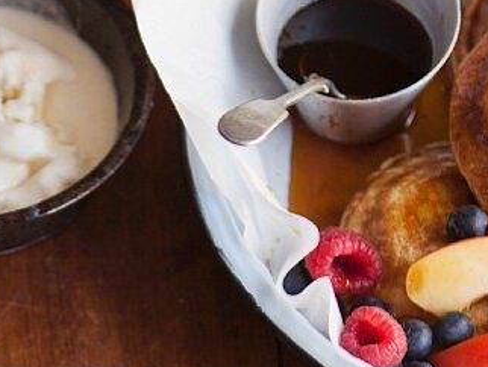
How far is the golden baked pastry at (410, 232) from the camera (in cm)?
86.6
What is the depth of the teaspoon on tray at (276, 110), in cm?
85.5
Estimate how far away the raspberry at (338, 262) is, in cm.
85.1
